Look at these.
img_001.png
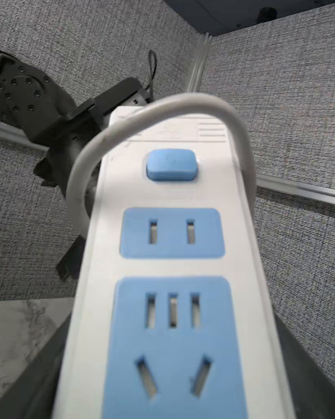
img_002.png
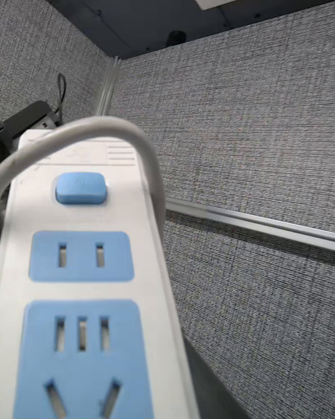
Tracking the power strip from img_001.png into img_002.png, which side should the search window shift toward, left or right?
Left

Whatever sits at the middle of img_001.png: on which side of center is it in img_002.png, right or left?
Left

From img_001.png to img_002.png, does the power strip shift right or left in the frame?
Left

